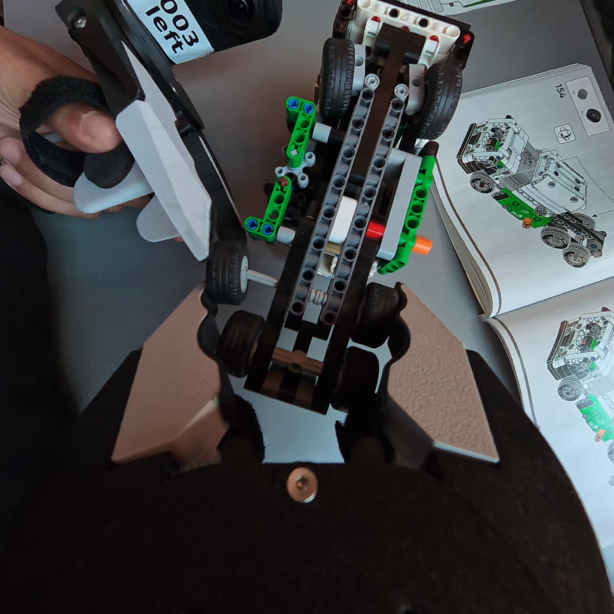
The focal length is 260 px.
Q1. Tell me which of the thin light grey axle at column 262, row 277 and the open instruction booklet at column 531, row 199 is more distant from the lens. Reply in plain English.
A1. Between the thin light grey axle at column 262, row 277 and the open instruction booklet at column 531, row 199, the more distant from the lens is the open instruction booklet.

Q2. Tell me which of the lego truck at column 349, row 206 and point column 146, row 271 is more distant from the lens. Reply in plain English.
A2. Between the lego truck at column 349, row 206 and point column 146, row 271, the more distant from the lens is point column 146, row 271.

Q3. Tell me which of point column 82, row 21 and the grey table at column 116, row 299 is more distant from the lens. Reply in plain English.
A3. Between point column 82, row 21 and the grey table at column 116, row 299, the more distant from the lens is the grey table at column 116, row 299.

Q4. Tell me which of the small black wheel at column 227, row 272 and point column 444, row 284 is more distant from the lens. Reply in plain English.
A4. Between the small black wheel at column 227, row 272 and point column 444, row 284, the more distant from the lens is point column 444, row 284.

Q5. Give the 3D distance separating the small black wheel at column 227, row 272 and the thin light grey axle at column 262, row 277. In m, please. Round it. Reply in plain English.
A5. Between the small black wheel at column 227, row 272 and the thin light grey axle at column 262, row 277, the distance is 0.02 m.

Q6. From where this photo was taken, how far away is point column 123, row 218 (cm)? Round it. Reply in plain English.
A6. Point column 123, row 218 lies at roughly 20 cm from the camera.

